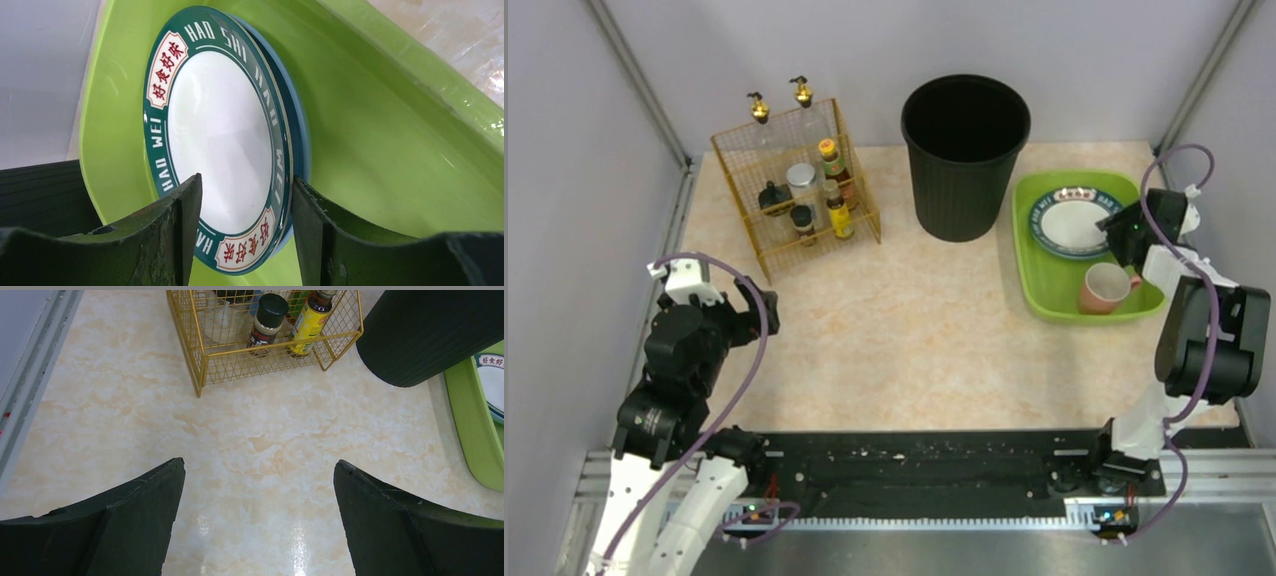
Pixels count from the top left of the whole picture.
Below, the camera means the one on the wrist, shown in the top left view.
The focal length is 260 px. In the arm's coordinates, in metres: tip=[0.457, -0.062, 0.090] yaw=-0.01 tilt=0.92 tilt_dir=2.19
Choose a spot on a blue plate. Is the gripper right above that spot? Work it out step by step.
Blue plate: pixel (300, 136)
Spot straight below the gripper: (274, 169)
Error right in the picture ≈ 0.024 m
Error up in the picture ≈ 0.025 m
Picture right, in the arm's axes = (cos(yaw), sin(yaw)) = (cos(-0.01), sin(-0.01)) = (1.000, -0.010)
Picture up, in the arm's axes = (-sin(yaw), cos(yaw)) = (0.010, 1.000)
Move = error right · picture right + error up · picture up = 0.024 · (1.000, -0.010) + 0.025 · (0.010, 1.000) = (0.024, 0.025) m
New position = tip + move = (0.457, -0.062) + (0.024, 0.025) = (0.481, -0.037) m
Distance to move = √(0.024² + 0.025²) = 0.035 m
Lined up (within 0.02 m)? 0.035 ≥ 0.02, so no
